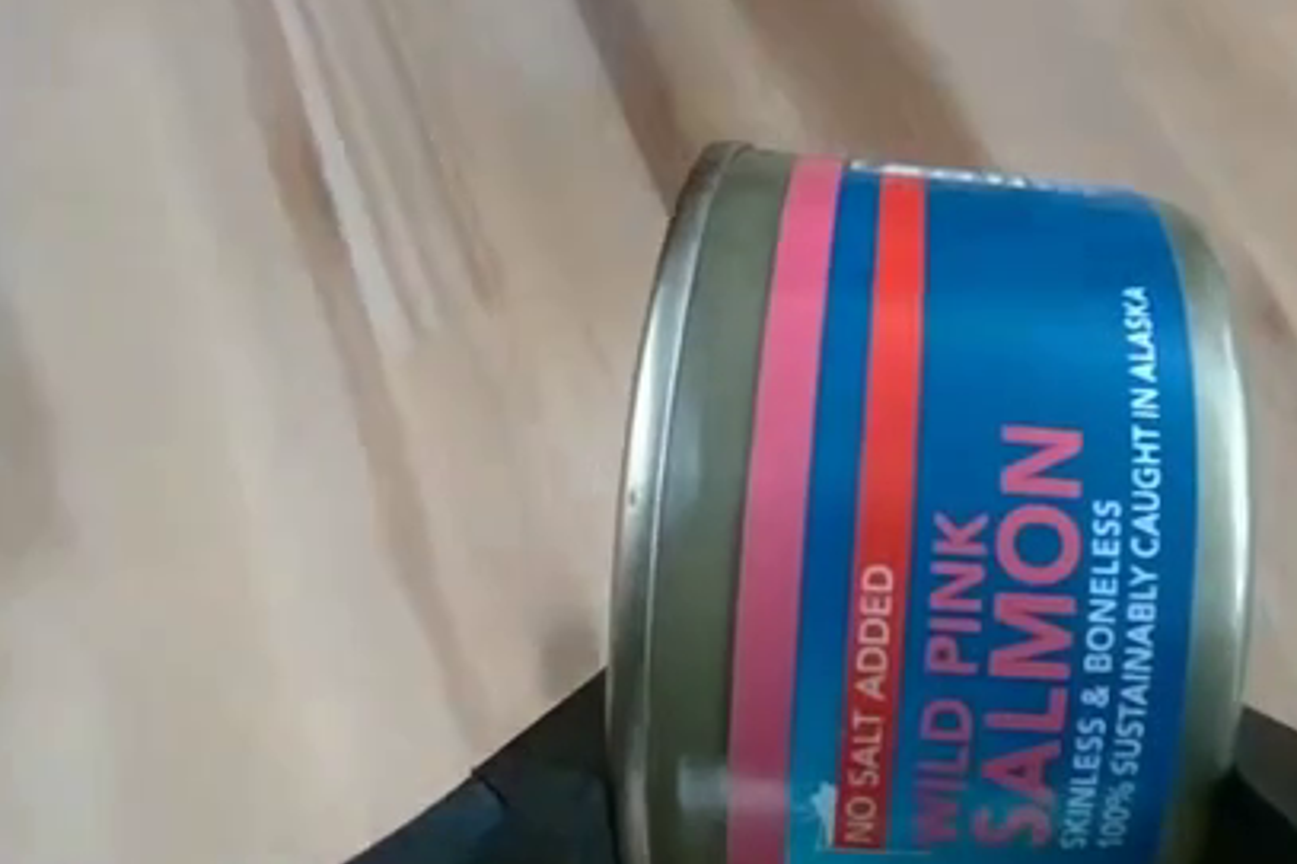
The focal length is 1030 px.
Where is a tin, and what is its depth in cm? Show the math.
Location: (928, 610)
Edge pixels: (618, 553), (1247, 598)
Size in pixels = √((1247 − 618)² + (598 − 553)²) = 631 px
True size ≈ 4.4 cm
Depth = focal length × true size ÷ size in pixels = 1030 × 4.4 ÷ 631 = 7.2 cm
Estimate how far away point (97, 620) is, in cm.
27.8
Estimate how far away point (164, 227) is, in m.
0.32
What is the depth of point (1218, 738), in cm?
7.2
